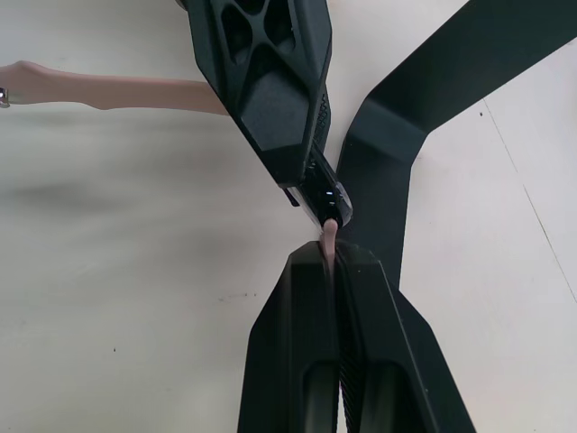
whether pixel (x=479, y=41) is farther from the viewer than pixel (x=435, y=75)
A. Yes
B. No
B
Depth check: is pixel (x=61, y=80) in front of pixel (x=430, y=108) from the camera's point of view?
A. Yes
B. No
A
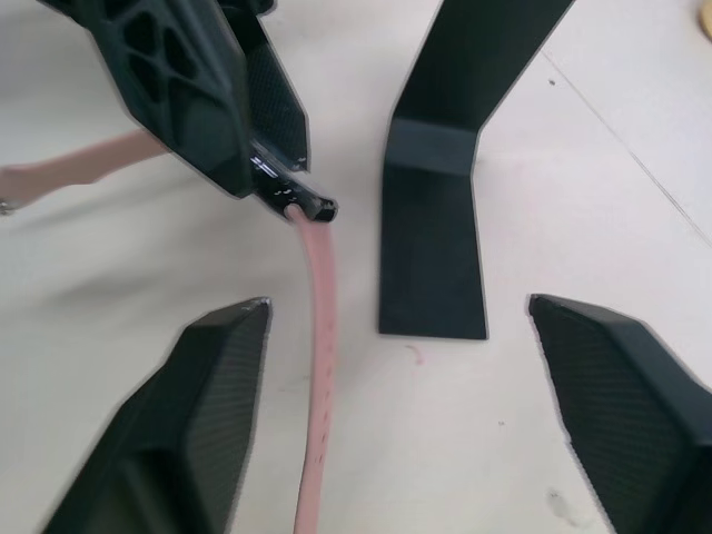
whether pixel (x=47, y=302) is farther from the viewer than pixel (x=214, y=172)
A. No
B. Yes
B
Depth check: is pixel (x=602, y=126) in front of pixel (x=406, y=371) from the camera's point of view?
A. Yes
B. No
B
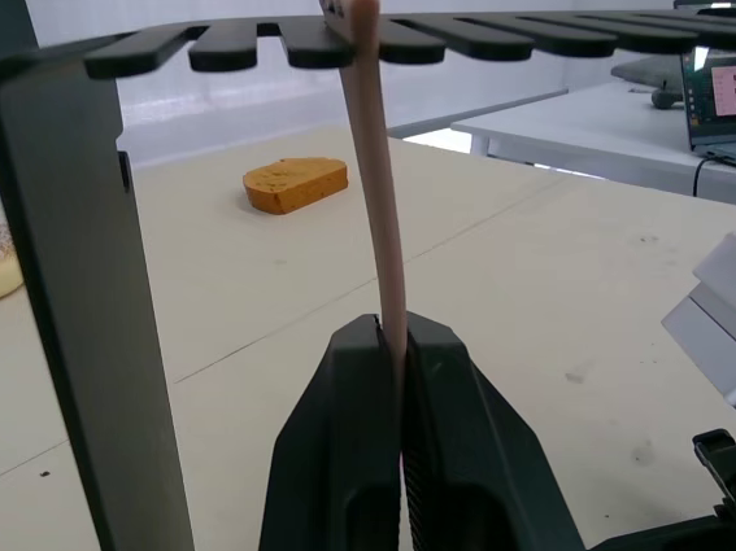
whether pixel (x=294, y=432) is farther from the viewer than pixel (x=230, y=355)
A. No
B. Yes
A
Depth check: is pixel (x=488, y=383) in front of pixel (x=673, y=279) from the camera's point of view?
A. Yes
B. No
A
